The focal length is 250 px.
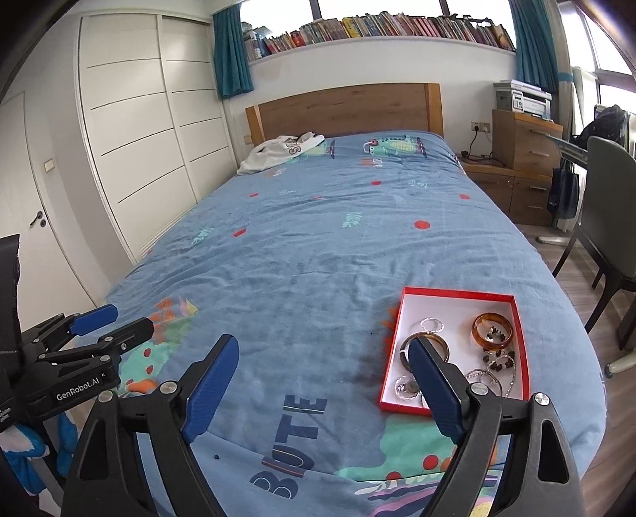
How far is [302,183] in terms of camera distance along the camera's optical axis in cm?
106.7

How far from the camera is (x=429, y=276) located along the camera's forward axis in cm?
45.7

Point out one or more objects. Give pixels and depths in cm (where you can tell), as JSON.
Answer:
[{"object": "brown bangle", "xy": [442, 344]}, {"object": "amber bangle", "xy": [493, 331]}, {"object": "red-rimmed white box", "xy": [517, 350], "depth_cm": 27.0}]

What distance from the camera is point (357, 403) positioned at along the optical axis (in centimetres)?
29.5

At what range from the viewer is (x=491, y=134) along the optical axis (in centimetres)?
140.5

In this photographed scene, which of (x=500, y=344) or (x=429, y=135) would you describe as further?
(x=429, y=135)

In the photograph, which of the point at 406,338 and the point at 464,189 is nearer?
the point at 406,338

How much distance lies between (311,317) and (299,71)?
6.463 feet

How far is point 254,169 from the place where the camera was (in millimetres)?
1464

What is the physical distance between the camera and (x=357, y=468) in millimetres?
226

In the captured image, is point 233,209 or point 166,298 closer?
point 166,298

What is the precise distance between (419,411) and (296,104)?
2053 millimetres

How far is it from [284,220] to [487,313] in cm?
62.3

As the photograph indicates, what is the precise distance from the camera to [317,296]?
1.524 feet

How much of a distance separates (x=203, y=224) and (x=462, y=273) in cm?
90.8

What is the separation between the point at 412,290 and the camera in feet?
1.302

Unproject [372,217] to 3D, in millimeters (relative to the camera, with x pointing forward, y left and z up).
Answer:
(693, -141, 156)

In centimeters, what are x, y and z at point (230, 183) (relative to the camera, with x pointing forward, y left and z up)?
(138.3, 58.3, 54.7)
